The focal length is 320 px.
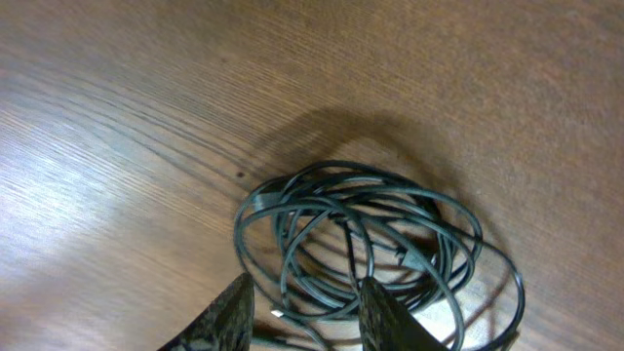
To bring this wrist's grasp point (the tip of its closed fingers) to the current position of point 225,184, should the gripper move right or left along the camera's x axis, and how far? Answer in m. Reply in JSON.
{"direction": "left", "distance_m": 0.053}

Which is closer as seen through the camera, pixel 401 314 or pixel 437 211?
pixel 401 314

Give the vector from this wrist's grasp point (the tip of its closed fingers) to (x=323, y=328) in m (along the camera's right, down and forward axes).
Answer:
(0.010, 0.070, 0.120)

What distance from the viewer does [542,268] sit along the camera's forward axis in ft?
0.605

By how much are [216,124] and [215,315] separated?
0.146 metres

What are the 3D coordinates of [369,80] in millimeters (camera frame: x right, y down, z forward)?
(33, -52, 176)

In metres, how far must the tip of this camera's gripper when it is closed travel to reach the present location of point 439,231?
0.102

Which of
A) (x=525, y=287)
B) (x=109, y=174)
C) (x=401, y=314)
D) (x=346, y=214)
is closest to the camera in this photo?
(x=401, y=314)

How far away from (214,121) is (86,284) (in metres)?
0.164

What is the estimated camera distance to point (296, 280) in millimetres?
200

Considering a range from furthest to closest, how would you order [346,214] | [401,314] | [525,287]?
[525,287] → [346,214] → [401,314]

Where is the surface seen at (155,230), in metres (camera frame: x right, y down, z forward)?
(-0.106, 0.039, 0.217)

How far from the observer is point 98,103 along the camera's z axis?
0.666 ft

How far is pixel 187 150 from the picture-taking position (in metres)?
0.201

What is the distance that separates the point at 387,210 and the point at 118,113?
17.8 cm

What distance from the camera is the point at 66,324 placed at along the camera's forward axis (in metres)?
0.247

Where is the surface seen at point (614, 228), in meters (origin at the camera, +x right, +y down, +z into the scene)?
(0.170, 0.030, 0.174)

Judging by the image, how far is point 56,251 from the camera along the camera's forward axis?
9.17 inches

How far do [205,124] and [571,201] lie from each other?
21.7 centimetres

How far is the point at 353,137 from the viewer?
0.605ft

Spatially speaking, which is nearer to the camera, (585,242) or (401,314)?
(401,314)

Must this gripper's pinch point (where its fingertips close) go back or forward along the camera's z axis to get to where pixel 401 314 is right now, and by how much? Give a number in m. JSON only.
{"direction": "back", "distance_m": 0.026}

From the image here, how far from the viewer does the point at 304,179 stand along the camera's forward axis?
189 mm

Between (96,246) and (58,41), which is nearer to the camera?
(58,41)

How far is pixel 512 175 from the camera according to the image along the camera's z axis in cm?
17.6

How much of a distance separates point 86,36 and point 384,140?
0.194m

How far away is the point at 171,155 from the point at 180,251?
2.62 inches
